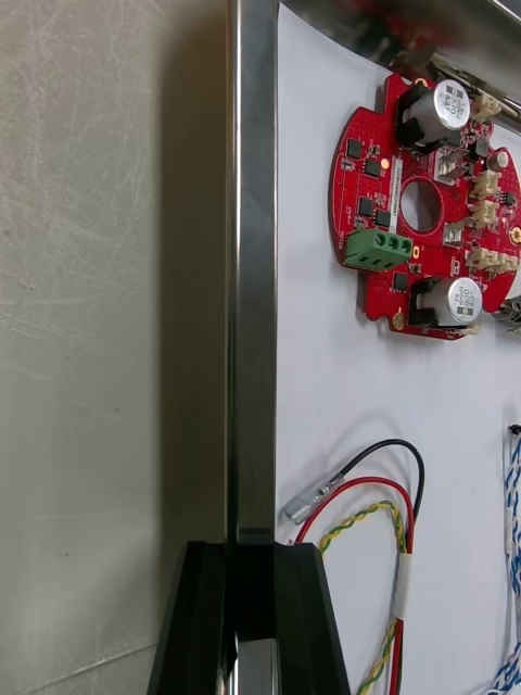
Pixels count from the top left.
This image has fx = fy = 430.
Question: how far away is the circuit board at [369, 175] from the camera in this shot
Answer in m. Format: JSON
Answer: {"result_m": 0.147}

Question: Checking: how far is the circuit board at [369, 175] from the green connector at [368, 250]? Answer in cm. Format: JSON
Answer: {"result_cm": 3.1}

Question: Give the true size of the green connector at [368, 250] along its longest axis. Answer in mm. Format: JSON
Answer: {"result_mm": 21}

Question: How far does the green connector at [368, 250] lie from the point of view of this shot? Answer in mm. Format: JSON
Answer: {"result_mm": 135}

